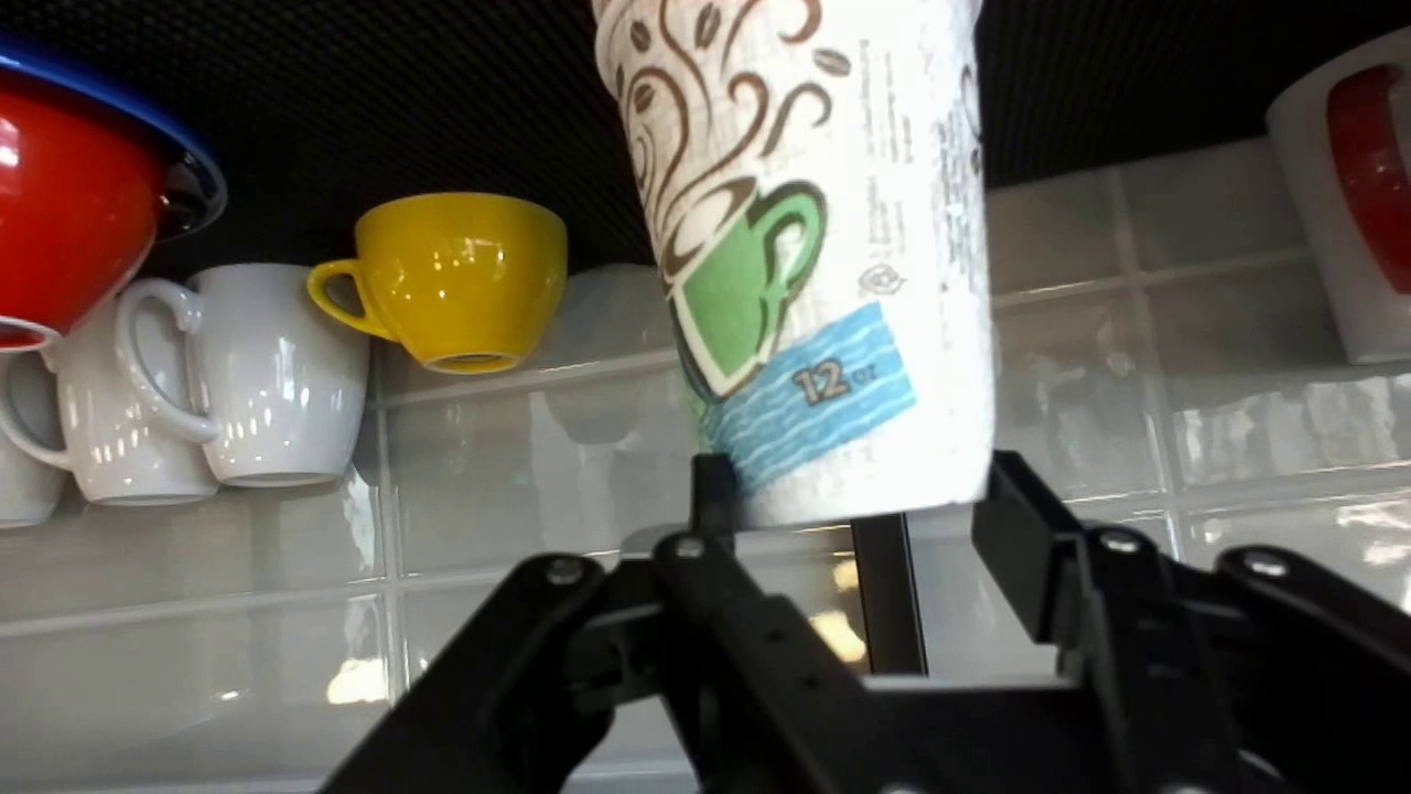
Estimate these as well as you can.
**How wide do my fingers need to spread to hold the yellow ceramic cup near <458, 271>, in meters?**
0.088

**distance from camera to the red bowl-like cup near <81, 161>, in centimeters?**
21.6

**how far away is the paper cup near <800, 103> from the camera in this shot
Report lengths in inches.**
5.5

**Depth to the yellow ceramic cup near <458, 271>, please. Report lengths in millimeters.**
335

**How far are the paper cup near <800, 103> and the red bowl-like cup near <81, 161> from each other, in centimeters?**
19.8

